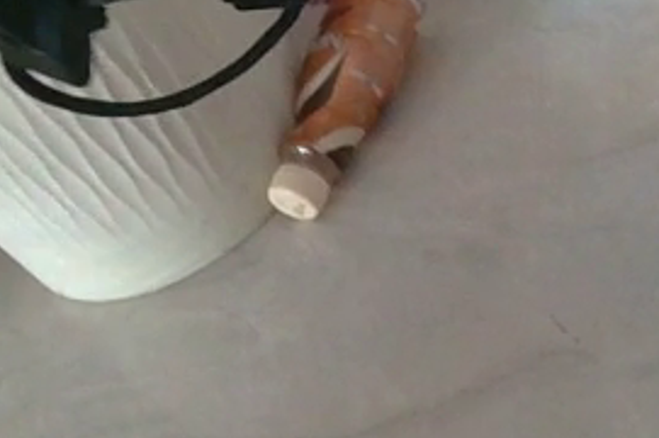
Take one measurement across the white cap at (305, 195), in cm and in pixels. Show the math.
Real size ~ 3.2 cm
Opposite edges: (273, 179), (325, 205)
Size in the image = sqrt((325 - 273)**2 + (205 - 179)**2) = 58 px
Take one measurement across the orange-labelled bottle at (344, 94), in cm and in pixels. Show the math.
Real size ~ 5.4 cm
Opposite edges: (299, 75), (384, 111)
Size in the image = sqrt((384 - 299)**2 + (111 - 75)**2) = 92 px
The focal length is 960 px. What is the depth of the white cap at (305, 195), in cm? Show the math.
Distance from the camera = focal length * real size / size in the image = 960 * 3.2 / 58 = 53.0 cm
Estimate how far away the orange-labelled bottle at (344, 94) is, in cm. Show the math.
Distance from the camera = focal length * real size / size in the image = 960 * 5.4 / 92 = 56.3 cm
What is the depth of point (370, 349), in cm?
46.5
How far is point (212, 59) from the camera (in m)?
0.500
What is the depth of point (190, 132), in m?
0.503
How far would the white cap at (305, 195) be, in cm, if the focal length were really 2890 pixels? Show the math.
Distance from the camera = focal length * real size / size in the image = 2890 * 3.2 / 58 = 159.4 cm
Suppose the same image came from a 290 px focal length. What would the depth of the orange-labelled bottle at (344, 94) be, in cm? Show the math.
Distance from the camera = focal length * real size / size in the image = 290 * 5.4 / 92 = 17.0 cm
